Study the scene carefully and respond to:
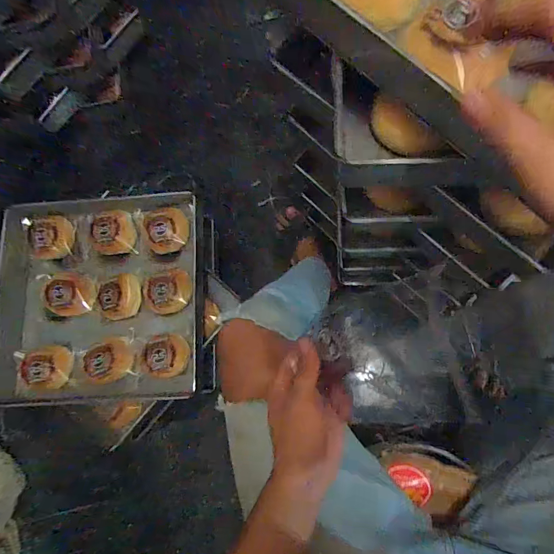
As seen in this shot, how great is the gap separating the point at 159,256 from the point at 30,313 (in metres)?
0.318

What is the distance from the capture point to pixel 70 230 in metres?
0.891

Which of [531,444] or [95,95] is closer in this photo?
[531,444]

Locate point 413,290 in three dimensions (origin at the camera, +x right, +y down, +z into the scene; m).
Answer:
(0.245, 0.026, 0.638)

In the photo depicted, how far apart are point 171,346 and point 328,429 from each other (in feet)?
1.645

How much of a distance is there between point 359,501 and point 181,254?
1.980 ft

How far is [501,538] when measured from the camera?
15.51 inches

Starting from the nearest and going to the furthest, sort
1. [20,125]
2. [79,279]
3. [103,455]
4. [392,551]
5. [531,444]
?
[392,551], [531,444], [103,455], [79,279], [20,125]

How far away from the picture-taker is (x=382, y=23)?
361mm

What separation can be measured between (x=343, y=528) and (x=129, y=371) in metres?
0.550

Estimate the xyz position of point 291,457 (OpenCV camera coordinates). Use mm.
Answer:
(14, 162, 319)

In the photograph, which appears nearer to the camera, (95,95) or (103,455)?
(103,455)

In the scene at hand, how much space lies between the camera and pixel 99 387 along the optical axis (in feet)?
2.500

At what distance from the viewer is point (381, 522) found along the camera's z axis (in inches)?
15.74

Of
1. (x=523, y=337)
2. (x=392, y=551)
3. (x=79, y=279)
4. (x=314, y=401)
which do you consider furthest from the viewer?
(x=79, y=279)

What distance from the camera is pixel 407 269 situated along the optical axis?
0.640 meters

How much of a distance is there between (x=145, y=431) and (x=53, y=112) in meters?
0.852

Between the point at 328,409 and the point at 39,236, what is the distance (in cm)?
80.5

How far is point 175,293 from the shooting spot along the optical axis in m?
0.784

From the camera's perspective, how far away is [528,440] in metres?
0.444

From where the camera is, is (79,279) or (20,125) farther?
(20,125)

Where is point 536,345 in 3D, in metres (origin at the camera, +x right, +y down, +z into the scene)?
(0.373, 0.099, 0.487)

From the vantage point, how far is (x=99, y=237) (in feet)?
2.817
